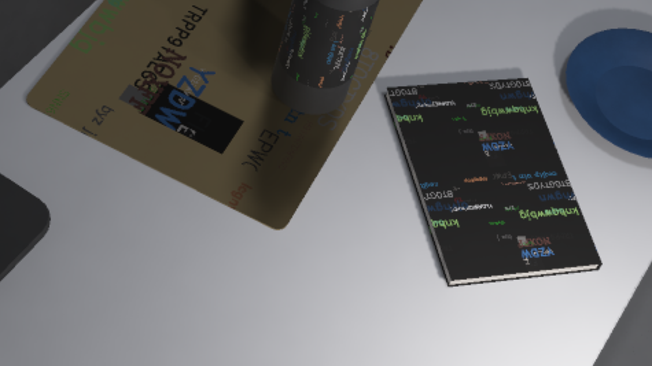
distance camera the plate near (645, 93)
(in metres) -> About 1.57m
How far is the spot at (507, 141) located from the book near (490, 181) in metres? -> About 0.05m
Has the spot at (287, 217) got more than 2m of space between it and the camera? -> No
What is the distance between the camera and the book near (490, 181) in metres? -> About 1.45m
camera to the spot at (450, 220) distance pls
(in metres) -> About 1.42m
